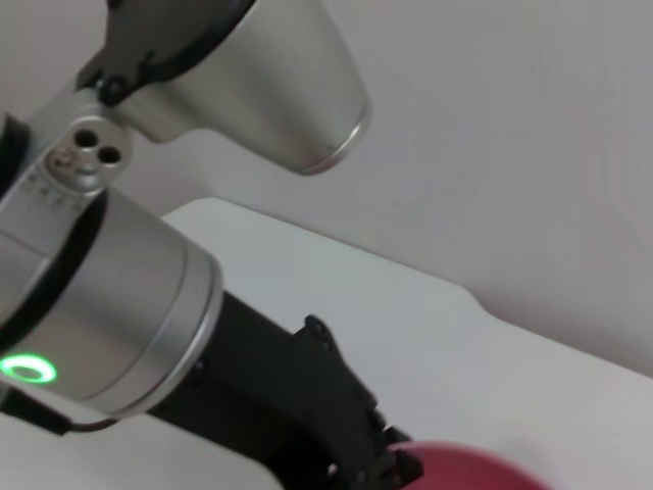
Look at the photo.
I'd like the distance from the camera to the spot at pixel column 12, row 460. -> 46.1 centimeters
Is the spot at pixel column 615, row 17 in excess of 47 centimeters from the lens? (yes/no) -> No
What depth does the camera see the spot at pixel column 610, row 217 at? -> 44.9 centimeters
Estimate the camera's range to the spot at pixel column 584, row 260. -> 48.4 centimeters
